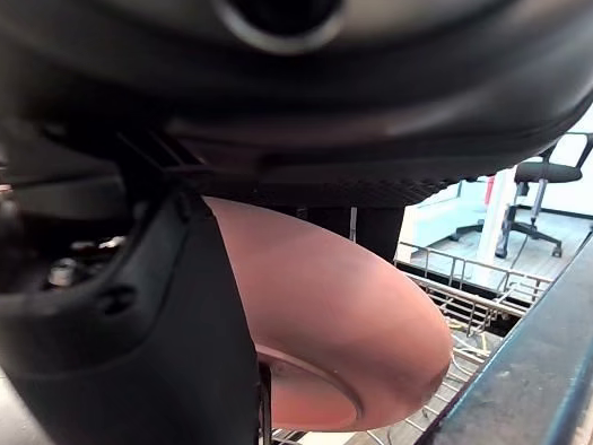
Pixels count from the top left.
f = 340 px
Distance of the point at column 203, row 147 from the lens? I need it in m.
0.058
Roughly how far is the point at column 505, row 436 from the point at column 276, row 183 in the actual scene? I need it in m.
0.087
the depth at the point at column 427, row 337? I need it in m.
0.100
Measure the straight-line distance from the point at column 313, row 265 to the point at column 219, row 376. I need it in m.
0.034
I'd like the distance from the camera to the point at column 276, row 183. I need it in m.
0.077
Which is closest to the camera between the point at column 38, row 153 and the point at column 313, row 265?
point at column 38, row 153
At what distance from the camera does the point at column 505, row 436 appear? I need it in m.
0.082
